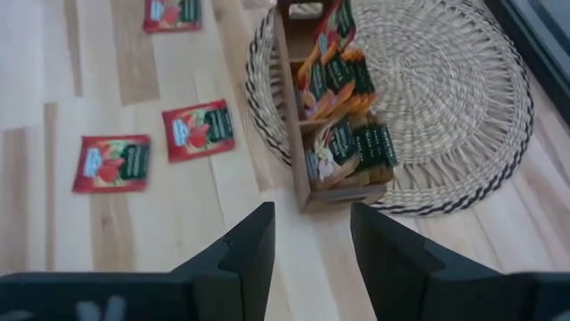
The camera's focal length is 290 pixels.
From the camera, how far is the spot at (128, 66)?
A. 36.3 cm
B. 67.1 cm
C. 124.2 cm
A.
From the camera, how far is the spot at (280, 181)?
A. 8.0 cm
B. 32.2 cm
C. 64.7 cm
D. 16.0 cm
B.
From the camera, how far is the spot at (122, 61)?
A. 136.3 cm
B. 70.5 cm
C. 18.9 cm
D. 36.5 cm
D.
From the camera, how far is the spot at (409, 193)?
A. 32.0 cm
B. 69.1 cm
A.
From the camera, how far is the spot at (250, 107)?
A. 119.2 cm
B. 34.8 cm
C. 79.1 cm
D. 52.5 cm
B.
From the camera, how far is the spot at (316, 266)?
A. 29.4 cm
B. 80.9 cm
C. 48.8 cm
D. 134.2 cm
A.
